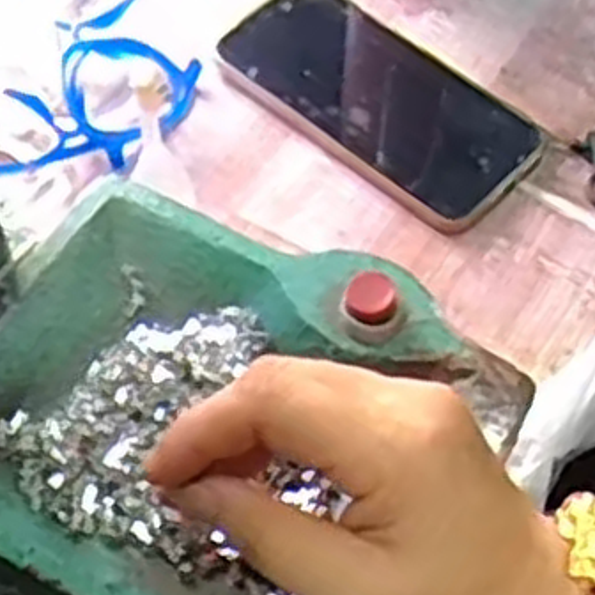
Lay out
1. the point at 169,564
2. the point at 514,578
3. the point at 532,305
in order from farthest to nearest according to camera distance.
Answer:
the point at 532,305 → the point at 169,564 → the point at 514,578

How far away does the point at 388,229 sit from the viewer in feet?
1.76

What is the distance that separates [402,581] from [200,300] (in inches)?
6.28

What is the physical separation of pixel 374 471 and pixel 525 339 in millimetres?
205

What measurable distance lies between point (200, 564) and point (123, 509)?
1.30 inches

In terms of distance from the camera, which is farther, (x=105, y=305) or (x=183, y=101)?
(x=183, y=101)

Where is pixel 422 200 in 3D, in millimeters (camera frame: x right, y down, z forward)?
(57, -44, 536)

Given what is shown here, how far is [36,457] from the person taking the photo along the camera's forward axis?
0.40m

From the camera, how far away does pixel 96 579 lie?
0.37m

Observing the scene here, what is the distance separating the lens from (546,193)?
1.793 feet

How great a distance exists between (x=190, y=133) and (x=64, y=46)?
0.07m

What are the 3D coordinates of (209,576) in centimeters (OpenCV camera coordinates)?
(-2.8, 9.1, 37.9)

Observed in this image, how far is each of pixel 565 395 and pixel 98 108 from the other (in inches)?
10.51

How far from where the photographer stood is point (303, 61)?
0.59 meters

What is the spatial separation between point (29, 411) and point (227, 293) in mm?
84

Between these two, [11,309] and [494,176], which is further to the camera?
[494,176]

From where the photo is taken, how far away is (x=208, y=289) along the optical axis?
44.3cm

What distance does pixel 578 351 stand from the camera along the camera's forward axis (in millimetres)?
499

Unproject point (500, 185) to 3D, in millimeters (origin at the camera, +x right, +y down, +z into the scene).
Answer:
(95, -53, 545)

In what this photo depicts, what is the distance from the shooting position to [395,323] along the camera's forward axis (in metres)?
0.42

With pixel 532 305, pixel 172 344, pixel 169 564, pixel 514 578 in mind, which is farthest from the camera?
pixel 532 305

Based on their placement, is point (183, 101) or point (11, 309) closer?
point (11, 309)

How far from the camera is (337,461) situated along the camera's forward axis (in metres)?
0.32
